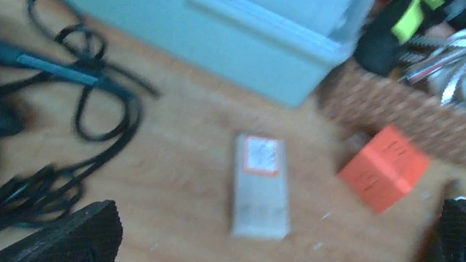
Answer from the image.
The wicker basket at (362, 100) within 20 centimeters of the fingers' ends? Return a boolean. false
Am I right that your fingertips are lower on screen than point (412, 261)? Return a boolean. false
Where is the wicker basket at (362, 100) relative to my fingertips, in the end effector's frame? 9.5 centimeters right; 9.4 centimeters down; 27.4 centimeters forward
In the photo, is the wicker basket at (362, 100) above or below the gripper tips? above
